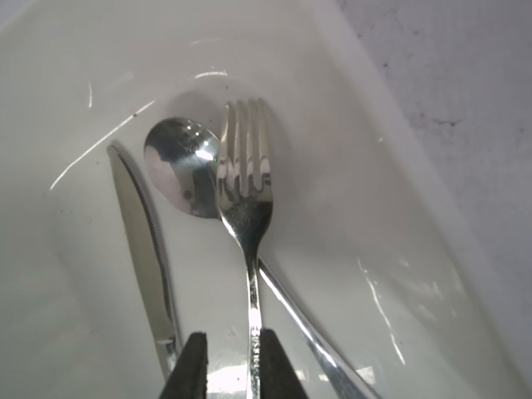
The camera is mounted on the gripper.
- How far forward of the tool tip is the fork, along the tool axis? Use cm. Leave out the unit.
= 4.0
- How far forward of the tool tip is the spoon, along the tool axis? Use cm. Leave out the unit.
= 5.3
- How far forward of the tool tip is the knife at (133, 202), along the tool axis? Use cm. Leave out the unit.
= 5.7
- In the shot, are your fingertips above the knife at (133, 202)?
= no
